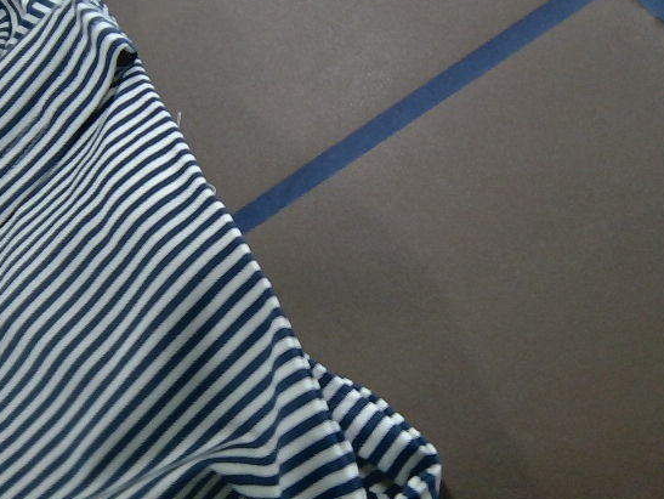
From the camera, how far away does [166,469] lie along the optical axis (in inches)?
6.84

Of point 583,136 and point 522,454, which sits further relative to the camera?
point 583,136

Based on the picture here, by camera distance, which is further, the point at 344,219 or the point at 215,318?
the point at 344,219

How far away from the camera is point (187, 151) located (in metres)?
0.204

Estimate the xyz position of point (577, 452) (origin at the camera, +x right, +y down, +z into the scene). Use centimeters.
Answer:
(7.1, 5.9, 16.5)

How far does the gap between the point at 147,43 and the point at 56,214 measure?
0.288 feet

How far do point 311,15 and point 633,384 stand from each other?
0.180 m

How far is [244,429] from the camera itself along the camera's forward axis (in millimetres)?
171

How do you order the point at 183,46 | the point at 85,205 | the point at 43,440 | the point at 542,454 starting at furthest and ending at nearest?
the point at 183,46, the point at 85,205, the point at 43,440, the point at 542,454

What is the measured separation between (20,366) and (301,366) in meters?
0.107

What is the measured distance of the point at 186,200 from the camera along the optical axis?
0.194m

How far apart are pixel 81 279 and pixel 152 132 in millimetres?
61

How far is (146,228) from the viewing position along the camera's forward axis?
7.68 inches

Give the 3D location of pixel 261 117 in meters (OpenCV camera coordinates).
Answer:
(-0.028, -0.053, 0.221)

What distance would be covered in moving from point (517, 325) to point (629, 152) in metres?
0.070

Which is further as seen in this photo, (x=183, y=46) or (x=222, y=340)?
(x=183, y=46)

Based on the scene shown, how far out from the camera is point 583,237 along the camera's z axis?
18.2 centimetres

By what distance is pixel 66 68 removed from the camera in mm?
230

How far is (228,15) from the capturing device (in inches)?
9.45

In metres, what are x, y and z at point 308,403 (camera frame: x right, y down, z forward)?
(-0.007, 0.044, 0.163)

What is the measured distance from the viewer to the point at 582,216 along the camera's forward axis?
0.604 feet

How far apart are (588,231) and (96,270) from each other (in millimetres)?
168

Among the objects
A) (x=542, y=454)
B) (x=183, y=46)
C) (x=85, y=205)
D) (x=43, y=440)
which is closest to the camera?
(x=542, y=454)
